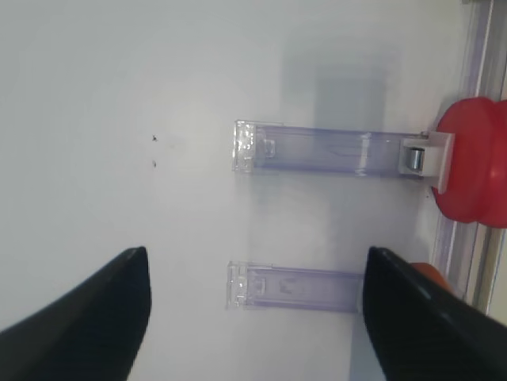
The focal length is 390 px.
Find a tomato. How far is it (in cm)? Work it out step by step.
Pixel: (475, 175)
Edge pixels: (470, 98), (470, 222)
Span in pixels = 222 - 98 = 124 px
Actual span ≈ 7.6 cm
Depth = focal length × actual span / span in pixels = 390 × 7.6 / 124 = 23.9 cm
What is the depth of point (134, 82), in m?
0.30
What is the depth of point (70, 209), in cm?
31.6
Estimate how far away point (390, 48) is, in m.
0.29
